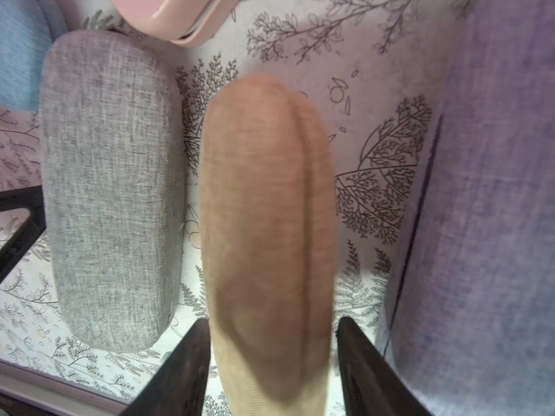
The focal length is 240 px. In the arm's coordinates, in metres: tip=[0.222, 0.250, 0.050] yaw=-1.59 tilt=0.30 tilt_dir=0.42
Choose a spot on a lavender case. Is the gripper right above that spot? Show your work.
Lavender case: at (509, 209)
Spot straight below the gripper: (274, 336)
Error right in the picture ≈ 0.070 m
Error up in the picture ≈ 0.051 m
Picture right, in the arm's axes = (cos(yaw), sin(yaw)) = (cos(-1.59), sin(-1.59)) = (-0.019, -1.000)
Picture up, in the arm's axes = (-sin(yaw), cos(yaw)) = (1.000, -0.019)
Move = error right · picture right + error up · picture up = 0.070 · (-0.019, -1.000) + 0.051 · (1.000, -0.019) = (0.050, -0.071) m
New position = tip + move = (0.222, 0.250) + (0.050, -0.071) = (0.272, 0.179) m
Distance to move = √(0.050² + (-0.071)²) = 0.087 m
Lined up (within 0.02 m)? 0.087 ≥ 0.02, so no
